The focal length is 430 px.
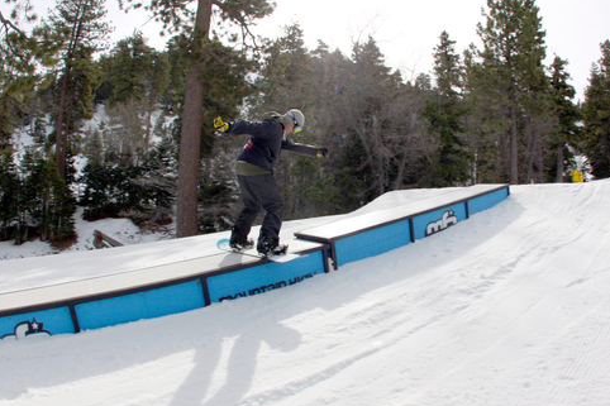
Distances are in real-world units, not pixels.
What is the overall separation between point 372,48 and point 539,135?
16.3m

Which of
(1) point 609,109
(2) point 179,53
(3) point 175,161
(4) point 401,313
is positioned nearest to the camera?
(4) point 401,313

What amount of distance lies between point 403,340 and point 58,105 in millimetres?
29958

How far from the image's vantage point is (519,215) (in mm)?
7007

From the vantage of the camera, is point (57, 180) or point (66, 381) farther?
point (57, 180)

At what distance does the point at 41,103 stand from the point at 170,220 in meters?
11.2

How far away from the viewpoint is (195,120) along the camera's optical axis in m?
13.3

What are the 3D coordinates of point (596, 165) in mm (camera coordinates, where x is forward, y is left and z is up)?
(39136, -28204, 3670)

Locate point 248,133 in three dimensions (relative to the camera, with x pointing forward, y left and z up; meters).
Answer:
(4.39, 0.57, 0.72)

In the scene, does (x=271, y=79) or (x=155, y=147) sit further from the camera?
(x=155, y=147)

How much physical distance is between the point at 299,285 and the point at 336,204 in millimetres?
15635

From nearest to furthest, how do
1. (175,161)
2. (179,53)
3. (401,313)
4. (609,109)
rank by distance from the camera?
(401,313), (179,53), (175,161), (609,109)

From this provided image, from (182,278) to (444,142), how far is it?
2070 centimetres

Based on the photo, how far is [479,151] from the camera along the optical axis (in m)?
33.5

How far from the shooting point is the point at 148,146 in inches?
1412

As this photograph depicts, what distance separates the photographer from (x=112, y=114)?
118 feet

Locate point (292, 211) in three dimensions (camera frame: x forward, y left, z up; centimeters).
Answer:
(2019, 52, -40)

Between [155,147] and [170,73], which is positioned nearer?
[170,73]

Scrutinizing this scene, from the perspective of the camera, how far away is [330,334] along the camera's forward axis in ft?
11.3

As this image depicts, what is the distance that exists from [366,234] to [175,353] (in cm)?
281

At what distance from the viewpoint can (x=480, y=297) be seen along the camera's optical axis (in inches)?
154

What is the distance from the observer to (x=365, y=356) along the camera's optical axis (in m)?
3.04

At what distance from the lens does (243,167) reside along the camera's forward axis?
15.2ft
